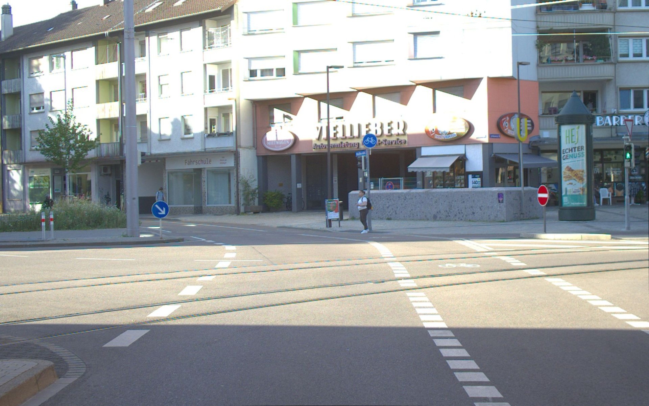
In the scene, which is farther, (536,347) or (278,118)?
(278,118)

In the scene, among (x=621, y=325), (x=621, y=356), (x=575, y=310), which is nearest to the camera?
(x=621, y=356)

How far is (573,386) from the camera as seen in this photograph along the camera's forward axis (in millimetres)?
9152

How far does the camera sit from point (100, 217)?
50492 mm

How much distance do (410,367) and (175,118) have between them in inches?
2697

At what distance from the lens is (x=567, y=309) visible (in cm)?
1449

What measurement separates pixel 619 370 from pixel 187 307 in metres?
6.62

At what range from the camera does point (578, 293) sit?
53.5ft

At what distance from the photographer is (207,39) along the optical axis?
2927 inches

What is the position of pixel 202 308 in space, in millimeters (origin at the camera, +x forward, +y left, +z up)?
(14778, 1521, -1383)

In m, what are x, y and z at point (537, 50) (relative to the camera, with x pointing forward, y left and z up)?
(61.56, -11.44, 7.83)

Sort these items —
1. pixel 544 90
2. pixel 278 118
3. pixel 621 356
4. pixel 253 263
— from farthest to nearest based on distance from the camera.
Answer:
pixel 278 118, pixel 544 90, pixel 253 263, pixel 621 356

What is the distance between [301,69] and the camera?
69.2 metres

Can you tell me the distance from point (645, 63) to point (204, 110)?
2792 centimetres

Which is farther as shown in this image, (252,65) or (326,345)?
(252,65)

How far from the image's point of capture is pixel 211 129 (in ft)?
244

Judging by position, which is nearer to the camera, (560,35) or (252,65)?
(560,35)

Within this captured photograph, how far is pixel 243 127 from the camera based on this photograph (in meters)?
74.0

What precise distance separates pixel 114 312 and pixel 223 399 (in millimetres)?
6267

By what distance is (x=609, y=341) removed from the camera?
38.4ft

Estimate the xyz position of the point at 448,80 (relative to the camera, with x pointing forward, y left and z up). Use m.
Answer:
(61.59, -6.69, 6.26)

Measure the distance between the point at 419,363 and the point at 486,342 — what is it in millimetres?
1407

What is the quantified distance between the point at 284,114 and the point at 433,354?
60969 mm
